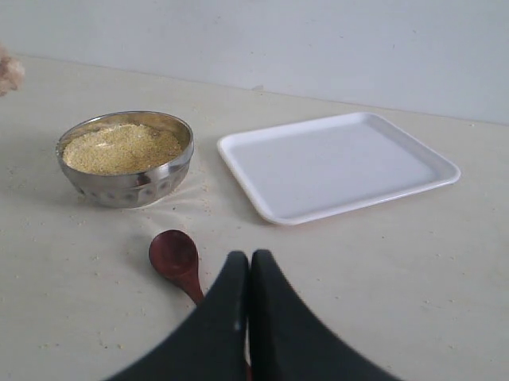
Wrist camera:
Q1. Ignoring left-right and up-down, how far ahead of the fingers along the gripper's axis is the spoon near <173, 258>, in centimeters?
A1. To be level with the spoon near <173, 258>, the gripper must still advance 20.5 cm.

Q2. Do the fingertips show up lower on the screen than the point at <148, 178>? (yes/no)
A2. Yes.

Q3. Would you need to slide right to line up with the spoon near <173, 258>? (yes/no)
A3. no

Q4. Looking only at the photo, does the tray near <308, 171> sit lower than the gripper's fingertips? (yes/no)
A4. No.

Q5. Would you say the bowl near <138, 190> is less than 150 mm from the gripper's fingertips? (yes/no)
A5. no

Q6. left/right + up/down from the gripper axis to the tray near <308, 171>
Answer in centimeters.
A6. The alignment correction needed for the tray near <308, 171> in the end effector's frame is 7.3 cm right and 9.4 cm down.

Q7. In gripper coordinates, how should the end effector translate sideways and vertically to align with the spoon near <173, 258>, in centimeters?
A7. Aligning the claw with the spoon near <173, 258> in the end effector's frame takes 6.9 cm left and 12.4 cm down.

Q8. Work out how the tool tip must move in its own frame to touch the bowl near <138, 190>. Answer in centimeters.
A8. The TCP reaches the bowl near <138, 190> after a tool-frame translation of 10.5 cm left, 7.3 cm down and 24.5 cm forward.

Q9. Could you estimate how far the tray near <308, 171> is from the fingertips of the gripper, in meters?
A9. The gap from the gripper tips to the tray near <308, 171> is around 0.373 m.

